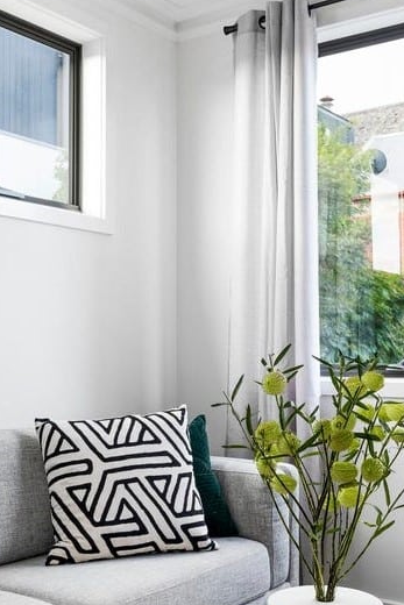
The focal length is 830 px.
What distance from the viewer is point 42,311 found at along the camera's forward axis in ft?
10.5

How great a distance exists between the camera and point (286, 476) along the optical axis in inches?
71.2

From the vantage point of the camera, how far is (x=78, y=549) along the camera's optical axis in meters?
2.47

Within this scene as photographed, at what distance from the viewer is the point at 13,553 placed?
100 inches

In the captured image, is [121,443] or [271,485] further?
[121,443]

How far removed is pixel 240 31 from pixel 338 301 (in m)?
1.24

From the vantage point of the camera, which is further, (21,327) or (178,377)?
(178,377)

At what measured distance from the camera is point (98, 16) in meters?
3.54

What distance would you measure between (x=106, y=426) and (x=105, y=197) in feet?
3.82

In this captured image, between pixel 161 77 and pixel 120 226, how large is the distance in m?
0.79

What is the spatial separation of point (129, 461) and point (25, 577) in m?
0.48

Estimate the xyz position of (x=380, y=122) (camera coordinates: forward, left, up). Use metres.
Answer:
(3.54, -0.76, 0.77)

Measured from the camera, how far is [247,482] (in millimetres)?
2837

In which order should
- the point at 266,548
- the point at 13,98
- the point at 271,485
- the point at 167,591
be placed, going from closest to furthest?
the point at 271,485 → the point at 167,591 → the point at 266,548 → the point at 13,98

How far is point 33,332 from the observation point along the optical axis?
10.3ft

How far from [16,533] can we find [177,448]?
22.5 inches

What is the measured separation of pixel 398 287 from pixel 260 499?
116 cm

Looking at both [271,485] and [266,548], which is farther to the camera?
[266,548]

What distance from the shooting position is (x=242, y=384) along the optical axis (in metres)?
3.41

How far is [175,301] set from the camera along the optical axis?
3.88 m

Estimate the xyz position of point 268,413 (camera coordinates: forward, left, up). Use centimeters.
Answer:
(336, -27, -45)

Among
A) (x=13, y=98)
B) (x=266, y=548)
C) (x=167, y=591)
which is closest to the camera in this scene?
(x=167, y=591)

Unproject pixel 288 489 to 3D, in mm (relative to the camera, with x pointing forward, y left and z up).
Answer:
(1779, -185, -401)
